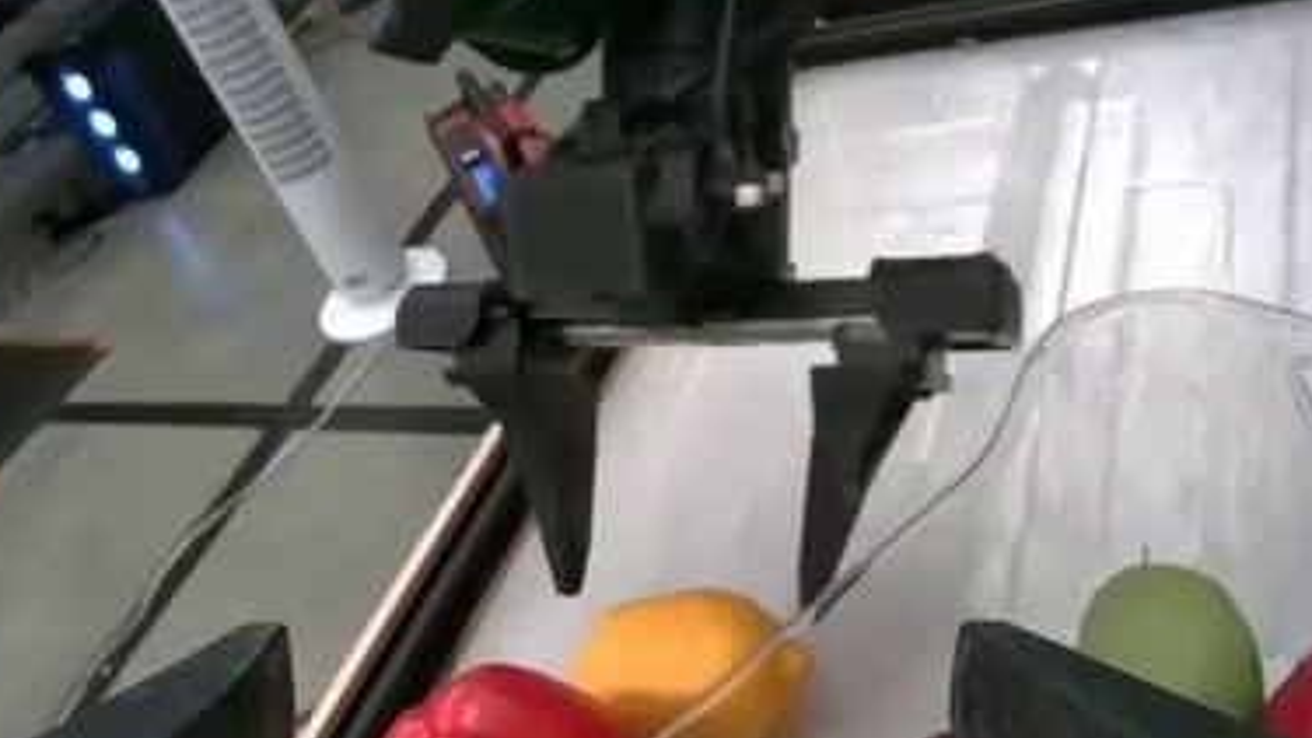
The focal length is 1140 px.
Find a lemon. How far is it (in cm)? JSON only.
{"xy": [690, 673], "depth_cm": 33.6}
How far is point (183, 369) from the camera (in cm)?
257.8
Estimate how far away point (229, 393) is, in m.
2.423
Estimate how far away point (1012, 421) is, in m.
0.422
